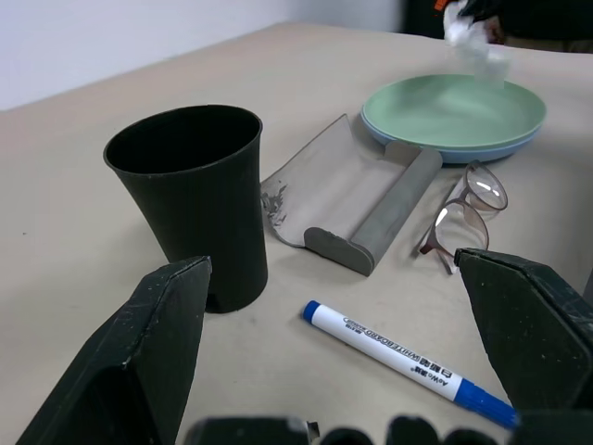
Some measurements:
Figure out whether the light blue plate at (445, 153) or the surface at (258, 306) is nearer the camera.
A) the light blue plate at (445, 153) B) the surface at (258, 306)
B)
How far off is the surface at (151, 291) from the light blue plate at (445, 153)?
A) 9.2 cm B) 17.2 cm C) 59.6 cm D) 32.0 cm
D)
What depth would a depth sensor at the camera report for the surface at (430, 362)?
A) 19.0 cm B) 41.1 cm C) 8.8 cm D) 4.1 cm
A)
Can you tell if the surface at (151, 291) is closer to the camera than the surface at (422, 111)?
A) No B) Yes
B)
